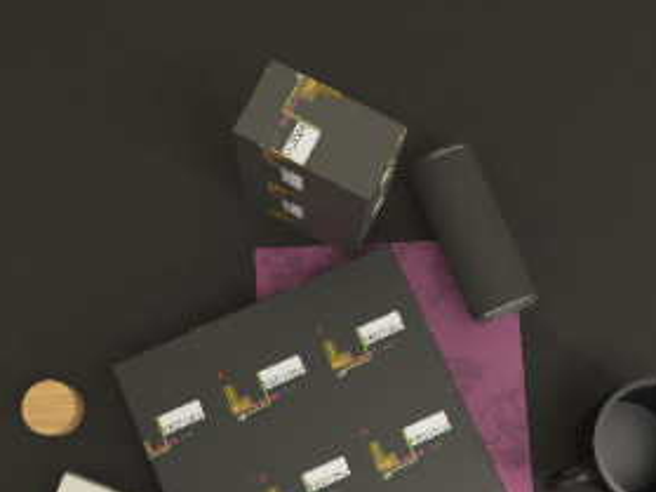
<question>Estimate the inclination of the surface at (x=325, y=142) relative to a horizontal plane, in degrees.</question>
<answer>0</answer>
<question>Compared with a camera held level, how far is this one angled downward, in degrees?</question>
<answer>79</answer>
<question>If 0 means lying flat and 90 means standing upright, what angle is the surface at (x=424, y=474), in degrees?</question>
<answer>0</answer>
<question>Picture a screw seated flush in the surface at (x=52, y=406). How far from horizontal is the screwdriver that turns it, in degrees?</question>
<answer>90</answer>
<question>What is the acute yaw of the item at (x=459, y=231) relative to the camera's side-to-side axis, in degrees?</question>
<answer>67</answer>
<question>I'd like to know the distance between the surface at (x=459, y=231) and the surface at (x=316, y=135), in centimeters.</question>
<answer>20</answer>
